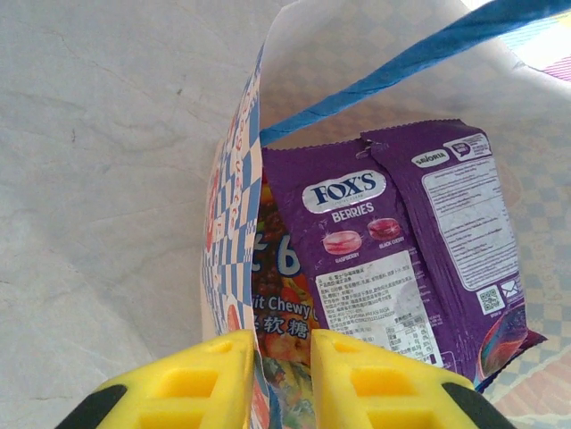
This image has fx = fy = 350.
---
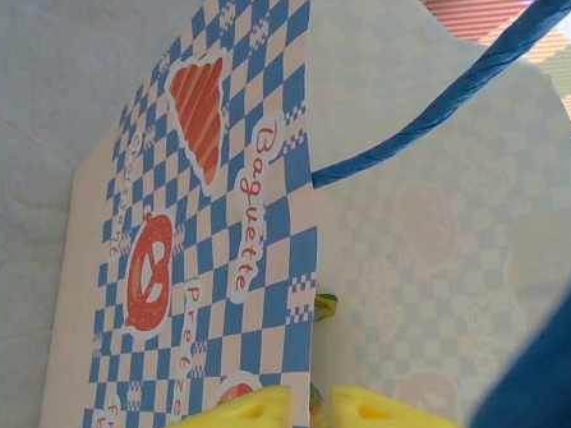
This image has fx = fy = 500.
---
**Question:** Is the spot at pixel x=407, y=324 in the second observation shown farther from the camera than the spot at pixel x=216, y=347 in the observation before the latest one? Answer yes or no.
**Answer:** yes

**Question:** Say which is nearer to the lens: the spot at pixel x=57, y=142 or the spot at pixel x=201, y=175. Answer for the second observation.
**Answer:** the spot at pixel x=201, y=175

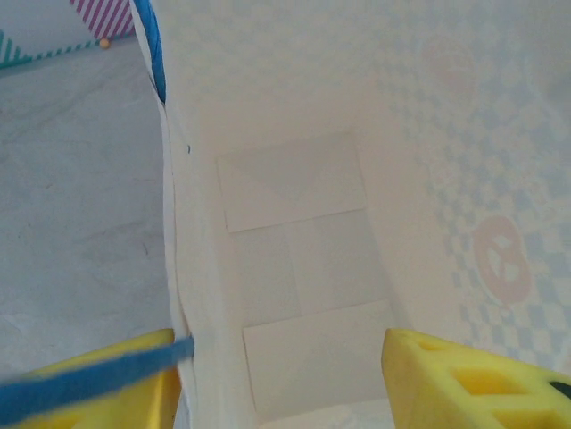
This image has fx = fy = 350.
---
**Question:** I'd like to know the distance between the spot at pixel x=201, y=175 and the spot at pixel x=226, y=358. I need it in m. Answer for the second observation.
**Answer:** roughly 0.068 meters

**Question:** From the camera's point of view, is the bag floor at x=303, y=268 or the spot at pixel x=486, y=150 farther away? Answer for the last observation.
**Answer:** the bag floor at x=303, y=268

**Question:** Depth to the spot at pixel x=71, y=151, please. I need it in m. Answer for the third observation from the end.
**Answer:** roughly 0.329 meters

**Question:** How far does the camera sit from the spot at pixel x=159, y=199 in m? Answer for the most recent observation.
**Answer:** roughly 0.380 meters

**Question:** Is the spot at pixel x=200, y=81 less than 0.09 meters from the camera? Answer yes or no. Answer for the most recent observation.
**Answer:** no

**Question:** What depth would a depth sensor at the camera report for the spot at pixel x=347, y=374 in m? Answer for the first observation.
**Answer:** roughly 0.067 meters

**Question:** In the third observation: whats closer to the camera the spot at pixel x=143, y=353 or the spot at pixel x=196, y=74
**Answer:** the spot at pixel x=143, y=353

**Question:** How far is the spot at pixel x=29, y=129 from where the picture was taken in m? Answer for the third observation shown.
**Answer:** roughly 0.404 meters

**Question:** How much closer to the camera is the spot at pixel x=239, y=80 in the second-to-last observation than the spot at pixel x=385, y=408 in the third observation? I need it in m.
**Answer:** 0.156 meters

